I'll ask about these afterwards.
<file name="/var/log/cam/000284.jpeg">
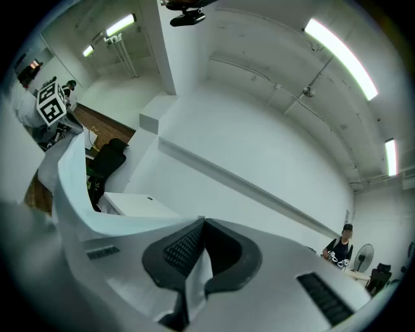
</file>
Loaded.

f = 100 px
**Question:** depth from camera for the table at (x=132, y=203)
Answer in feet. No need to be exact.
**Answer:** around 2 feet

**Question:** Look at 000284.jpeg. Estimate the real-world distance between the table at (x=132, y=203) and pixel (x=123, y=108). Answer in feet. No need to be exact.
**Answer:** around 7 feet

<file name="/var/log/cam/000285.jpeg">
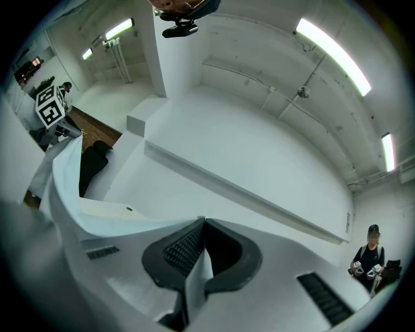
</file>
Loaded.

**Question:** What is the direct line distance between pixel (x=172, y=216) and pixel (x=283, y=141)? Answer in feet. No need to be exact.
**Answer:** around 6 feet

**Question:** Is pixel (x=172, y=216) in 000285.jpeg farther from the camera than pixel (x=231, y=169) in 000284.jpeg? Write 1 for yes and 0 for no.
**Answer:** 0

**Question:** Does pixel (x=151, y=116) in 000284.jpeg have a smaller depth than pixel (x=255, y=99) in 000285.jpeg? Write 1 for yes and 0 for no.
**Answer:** 1

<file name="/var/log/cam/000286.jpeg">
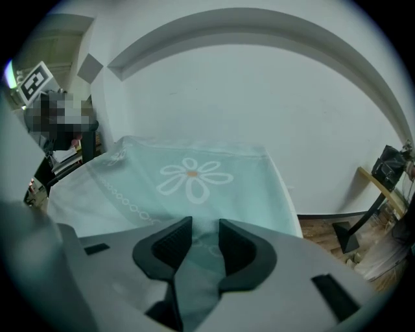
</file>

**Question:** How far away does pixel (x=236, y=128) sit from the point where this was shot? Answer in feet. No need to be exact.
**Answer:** around 2 feet

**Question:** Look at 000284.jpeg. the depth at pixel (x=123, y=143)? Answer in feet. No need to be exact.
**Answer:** around 3 feet

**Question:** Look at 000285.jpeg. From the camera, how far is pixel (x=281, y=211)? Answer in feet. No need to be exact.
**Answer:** around 3 feet

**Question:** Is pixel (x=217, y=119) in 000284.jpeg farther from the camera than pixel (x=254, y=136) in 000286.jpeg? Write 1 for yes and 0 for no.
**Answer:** 1

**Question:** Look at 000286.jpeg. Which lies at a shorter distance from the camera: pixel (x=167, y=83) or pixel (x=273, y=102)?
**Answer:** pixel (x=273, y=102)

